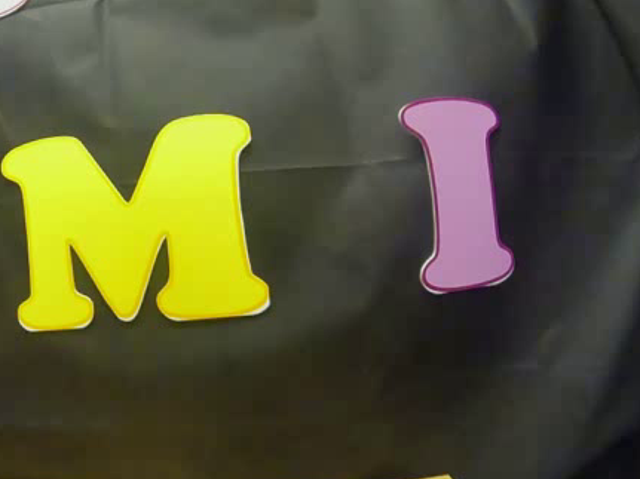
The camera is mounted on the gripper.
(1) Please report the distance between the lens and pixel (63, 261).
Solution: about 59.1 centimeters
(2) Range to pixel (538, 166)?
Solution: about 72.4 centimeters
(3) depth from camera for pixel (268, 193)
Solution: about 64.8 centimeters
(4) Is pixel (15, 215) nearer the camera than pixel (502, 456), or is it the reverse?
Solution: pixel (15, 215)
(5) What distance separates pixel (322, 255) from the camera?
Solution: about 65.6 centimeters
(6) How far is pixel (46, 374) from where the picture was taken?
Solution: about 58.3 centimeters
